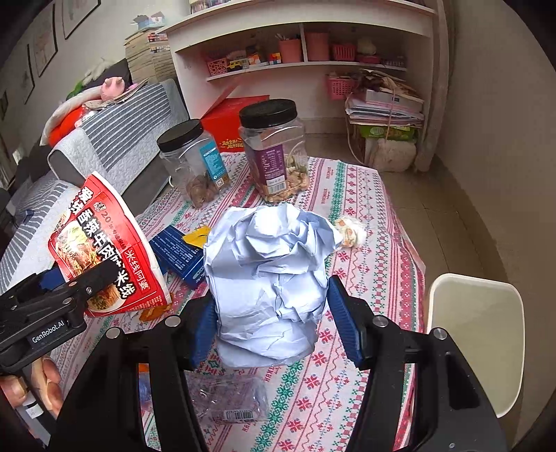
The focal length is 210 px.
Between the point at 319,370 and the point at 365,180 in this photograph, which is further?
the point at 365,180

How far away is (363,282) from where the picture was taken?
0.26m

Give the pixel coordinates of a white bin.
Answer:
(476, 344)

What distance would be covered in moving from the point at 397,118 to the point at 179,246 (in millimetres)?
833

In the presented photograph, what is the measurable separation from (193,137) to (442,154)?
3.120ft

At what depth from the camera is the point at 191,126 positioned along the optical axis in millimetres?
327

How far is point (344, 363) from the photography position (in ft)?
0.64

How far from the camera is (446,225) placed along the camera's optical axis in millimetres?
593

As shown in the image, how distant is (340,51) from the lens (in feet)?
2.25

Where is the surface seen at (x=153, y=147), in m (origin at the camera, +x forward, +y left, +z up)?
(0.793, 0.558, 0.354)

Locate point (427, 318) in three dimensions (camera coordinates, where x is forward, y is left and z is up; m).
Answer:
(0.204, -0.188, -0.116)

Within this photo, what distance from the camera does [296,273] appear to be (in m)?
0.10

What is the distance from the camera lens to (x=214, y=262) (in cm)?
9.6

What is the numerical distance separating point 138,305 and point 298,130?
0.31m

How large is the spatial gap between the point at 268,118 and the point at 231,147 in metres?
0.68

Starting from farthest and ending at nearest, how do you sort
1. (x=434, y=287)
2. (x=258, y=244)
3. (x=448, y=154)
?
1. (x=448, y=154)
2. (x=434, y=287)
3. (x=258, y=244)

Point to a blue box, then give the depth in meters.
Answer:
(177, 253), 0.286 meters

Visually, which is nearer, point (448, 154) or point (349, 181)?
point (349, 181)

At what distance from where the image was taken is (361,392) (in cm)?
16.7

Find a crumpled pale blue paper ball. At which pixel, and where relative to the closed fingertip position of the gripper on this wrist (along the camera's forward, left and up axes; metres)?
(271, 278), offset (-0.032, 0.004, 0.013)
